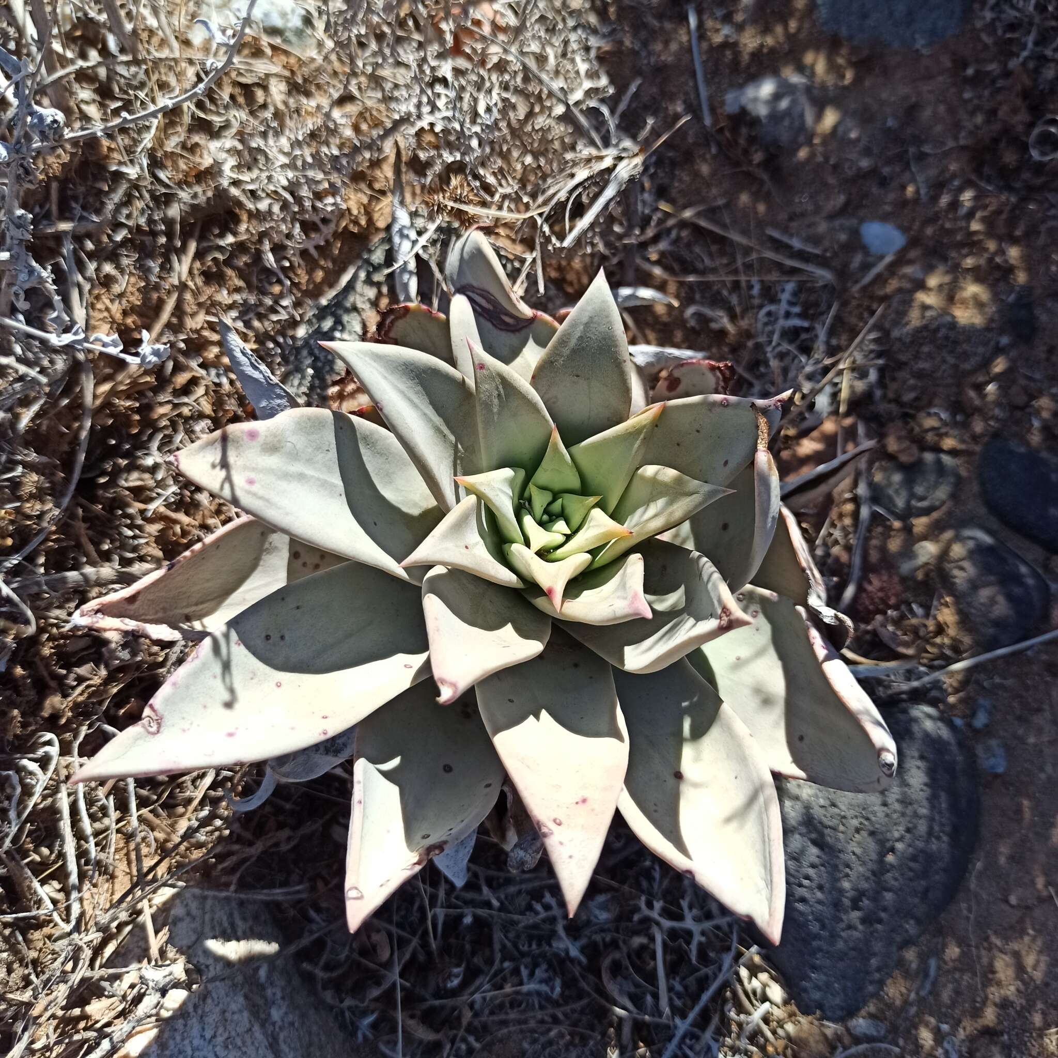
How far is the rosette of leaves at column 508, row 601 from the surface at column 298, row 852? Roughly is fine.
14 cm
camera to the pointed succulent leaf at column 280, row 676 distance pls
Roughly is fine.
30 cm
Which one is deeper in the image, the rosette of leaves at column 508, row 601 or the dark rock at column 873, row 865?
The dark rock
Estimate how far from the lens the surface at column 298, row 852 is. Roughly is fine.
38 cm
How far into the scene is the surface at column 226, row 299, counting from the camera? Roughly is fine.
36 cm
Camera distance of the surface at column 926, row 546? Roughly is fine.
39 cm
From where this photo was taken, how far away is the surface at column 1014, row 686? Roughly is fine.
38 cm
